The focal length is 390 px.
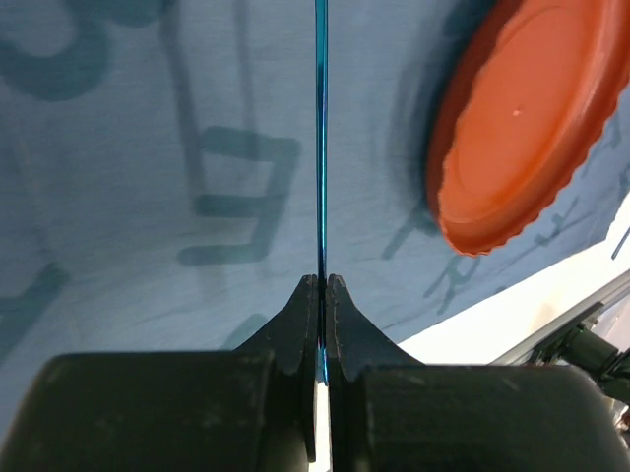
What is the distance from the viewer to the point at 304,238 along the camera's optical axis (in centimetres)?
18.1

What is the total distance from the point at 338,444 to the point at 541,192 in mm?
271

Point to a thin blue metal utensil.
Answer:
(321, 148)

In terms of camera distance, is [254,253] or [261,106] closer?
[261,106]

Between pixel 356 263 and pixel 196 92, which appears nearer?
pixel 196 92

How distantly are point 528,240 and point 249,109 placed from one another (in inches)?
11.51

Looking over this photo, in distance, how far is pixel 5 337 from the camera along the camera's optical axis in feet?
0.417

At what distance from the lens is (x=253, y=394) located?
0.111 ft

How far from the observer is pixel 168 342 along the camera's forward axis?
16.7 cm

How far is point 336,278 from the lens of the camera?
0.469 feet

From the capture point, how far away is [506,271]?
13.50 inches

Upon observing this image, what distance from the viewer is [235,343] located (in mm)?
191

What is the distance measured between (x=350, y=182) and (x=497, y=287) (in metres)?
0.238

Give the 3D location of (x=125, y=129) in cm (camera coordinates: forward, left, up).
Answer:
(11.6, 5.9, 3.3)

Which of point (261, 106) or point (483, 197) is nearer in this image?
point (261, 106)

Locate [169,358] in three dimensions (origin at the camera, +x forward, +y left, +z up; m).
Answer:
(0.035, 0.014, -0.011)

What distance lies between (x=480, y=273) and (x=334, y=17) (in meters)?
0.244

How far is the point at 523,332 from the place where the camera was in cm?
48.9
